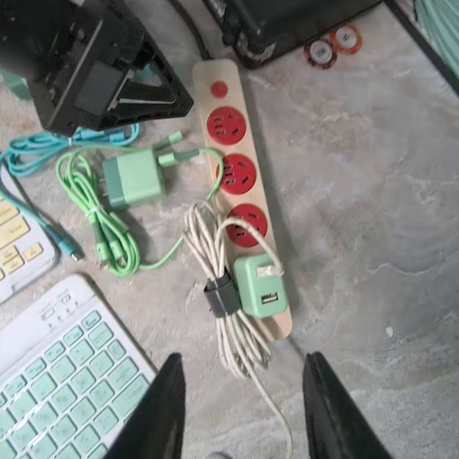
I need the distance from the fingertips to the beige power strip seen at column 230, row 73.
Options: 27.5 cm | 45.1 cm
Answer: 27.5 cm
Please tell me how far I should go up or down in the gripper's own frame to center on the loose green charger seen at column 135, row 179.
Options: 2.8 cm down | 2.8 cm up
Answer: 2.8 cm down
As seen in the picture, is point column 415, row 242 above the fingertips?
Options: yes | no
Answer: yes
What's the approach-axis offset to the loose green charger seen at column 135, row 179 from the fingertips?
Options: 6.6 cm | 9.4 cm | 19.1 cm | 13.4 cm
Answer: 19.1 cm
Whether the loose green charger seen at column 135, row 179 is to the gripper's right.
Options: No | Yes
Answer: No
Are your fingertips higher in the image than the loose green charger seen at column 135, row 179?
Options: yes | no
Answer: no
